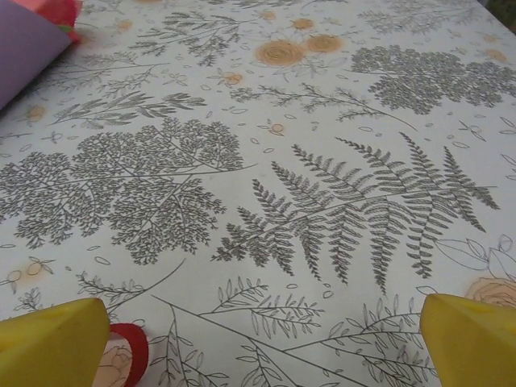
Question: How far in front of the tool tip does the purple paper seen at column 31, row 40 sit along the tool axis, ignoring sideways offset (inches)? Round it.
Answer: 7 in

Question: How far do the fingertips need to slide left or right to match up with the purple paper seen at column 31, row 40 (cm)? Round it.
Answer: 16 cm left

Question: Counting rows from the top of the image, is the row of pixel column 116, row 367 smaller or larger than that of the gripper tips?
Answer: larger

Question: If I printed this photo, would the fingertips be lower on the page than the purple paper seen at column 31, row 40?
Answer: yes

